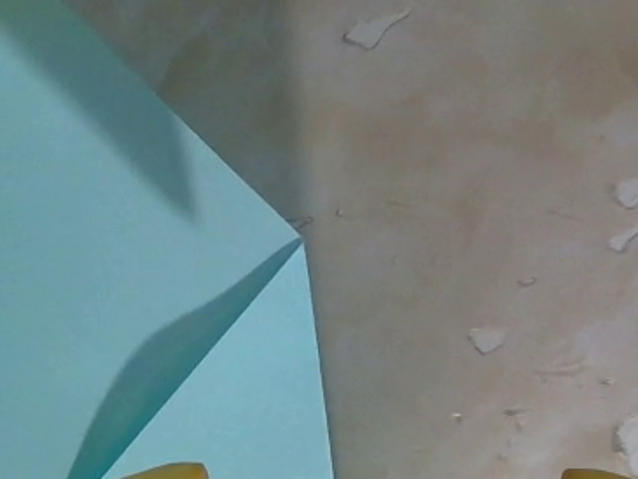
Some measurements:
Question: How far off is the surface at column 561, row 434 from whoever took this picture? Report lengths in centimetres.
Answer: 15.2 centimetres

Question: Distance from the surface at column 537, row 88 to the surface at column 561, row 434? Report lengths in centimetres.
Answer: 8.1 centimetres

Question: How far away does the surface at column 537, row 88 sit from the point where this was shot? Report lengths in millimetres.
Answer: 159 millimetres

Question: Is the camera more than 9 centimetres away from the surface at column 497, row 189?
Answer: yes

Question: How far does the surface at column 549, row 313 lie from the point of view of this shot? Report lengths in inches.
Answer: 6.1 inches

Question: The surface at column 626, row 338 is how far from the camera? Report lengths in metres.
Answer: 0.151 metres

